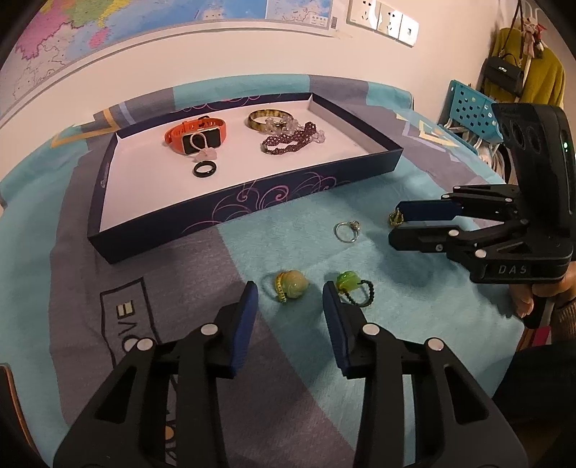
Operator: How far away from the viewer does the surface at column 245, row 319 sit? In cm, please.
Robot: 9.1
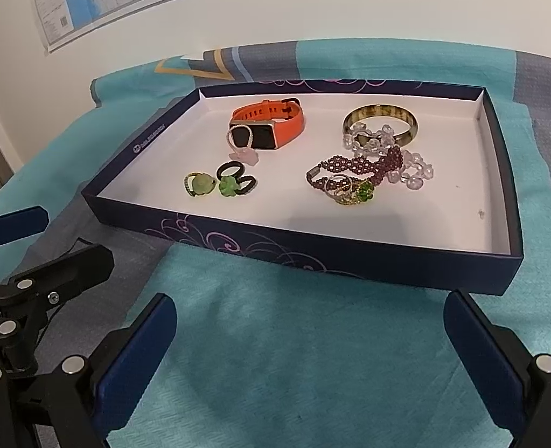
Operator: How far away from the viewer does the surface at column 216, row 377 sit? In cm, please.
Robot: 14.5
